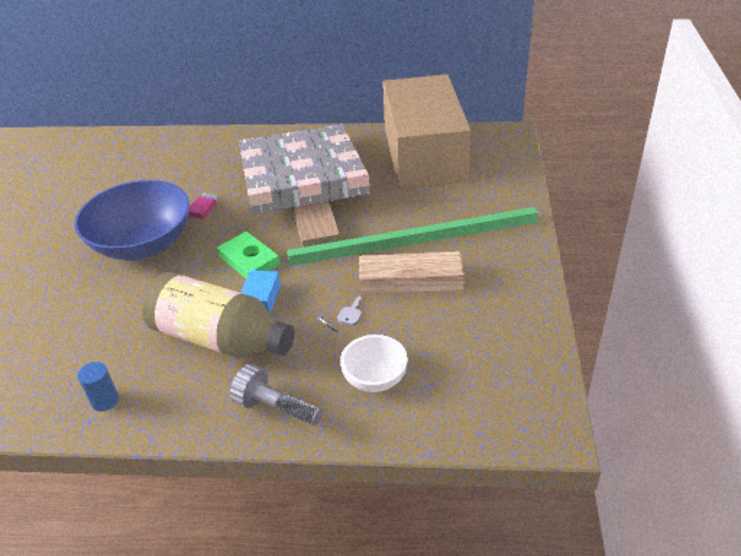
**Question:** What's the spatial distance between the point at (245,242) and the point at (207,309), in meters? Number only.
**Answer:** 0.161

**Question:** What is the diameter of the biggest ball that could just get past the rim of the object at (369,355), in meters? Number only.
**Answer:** 0.056

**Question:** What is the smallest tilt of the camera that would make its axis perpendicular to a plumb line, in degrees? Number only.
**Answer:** 42

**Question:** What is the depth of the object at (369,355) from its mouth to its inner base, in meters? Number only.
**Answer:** 0.019

